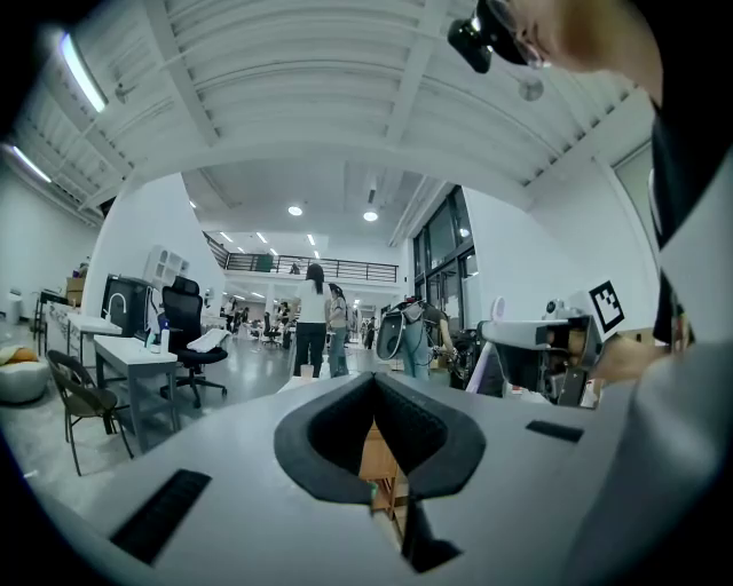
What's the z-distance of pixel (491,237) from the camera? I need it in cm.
Around 245.4 centimetres
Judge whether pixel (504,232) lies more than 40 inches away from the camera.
Yes
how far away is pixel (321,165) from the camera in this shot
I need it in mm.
Around 4608 millimetres
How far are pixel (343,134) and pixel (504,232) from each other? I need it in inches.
Around 101.4 inches
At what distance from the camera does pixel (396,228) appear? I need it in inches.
Around 248.6 inches
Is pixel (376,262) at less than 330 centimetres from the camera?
No
